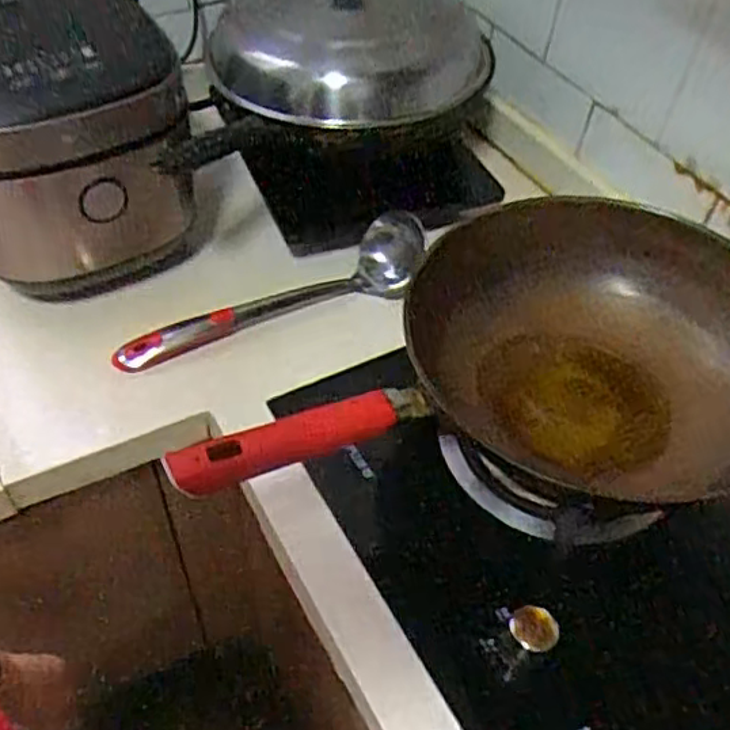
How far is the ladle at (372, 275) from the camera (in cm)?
85.3
